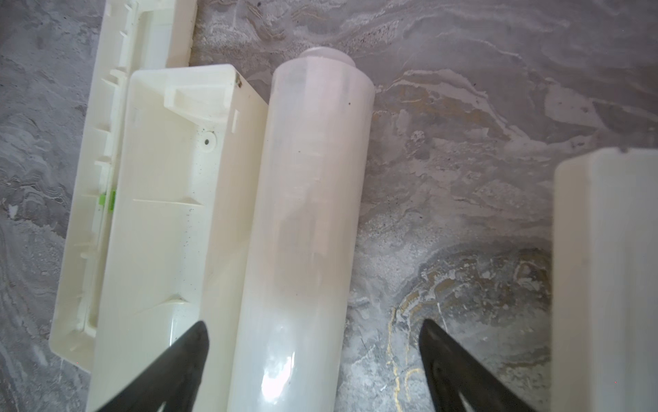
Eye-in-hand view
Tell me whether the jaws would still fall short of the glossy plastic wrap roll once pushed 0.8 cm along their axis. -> yes
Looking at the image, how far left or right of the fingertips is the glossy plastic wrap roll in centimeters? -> 1.4 left
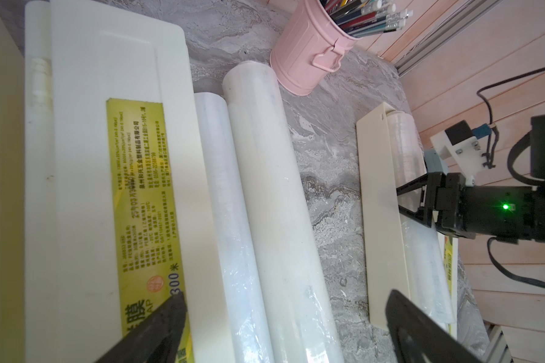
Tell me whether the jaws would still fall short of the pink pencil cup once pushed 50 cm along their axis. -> no
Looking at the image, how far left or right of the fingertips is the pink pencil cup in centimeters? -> 3.8 right
